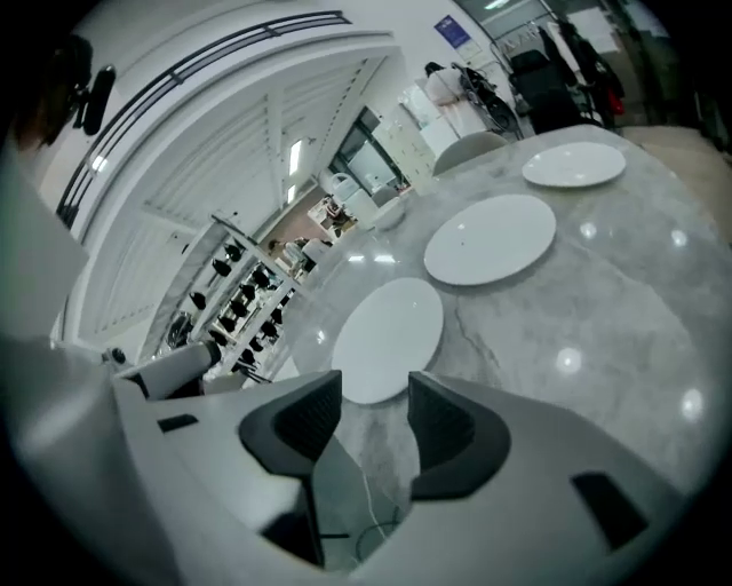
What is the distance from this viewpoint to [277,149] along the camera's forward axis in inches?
86.15

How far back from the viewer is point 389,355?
0.508 ft

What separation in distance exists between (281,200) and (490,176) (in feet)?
16.318

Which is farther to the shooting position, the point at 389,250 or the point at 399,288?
the point at 389,250

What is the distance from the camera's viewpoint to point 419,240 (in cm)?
28.3

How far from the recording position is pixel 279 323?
1.856 m

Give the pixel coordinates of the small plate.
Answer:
(574, 165)

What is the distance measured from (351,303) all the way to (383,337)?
0.136 meters

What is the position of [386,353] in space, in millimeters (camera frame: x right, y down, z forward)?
(13, 63, 159)

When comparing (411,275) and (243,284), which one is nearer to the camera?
(411,275)

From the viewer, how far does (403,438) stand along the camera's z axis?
0.325 feet

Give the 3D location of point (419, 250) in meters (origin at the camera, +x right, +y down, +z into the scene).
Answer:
(0.074, -0.059, 0.262)

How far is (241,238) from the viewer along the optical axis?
1116 mm

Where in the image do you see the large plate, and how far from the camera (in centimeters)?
[387, 337], 17.3 centimeters

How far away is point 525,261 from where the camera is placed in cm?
11.2

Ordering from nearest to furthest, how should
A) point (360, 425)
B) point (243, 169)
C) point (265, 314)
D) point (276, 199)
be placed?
point (360, 425)
point (265, 314)
point (243, 169)
point (276, 199)

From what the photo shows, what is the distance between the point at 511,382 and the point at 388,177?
4.857 m

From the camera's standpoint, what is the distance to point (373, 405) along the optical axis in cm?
13.5

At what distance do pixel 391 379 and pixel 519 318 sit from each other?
11.0 cm
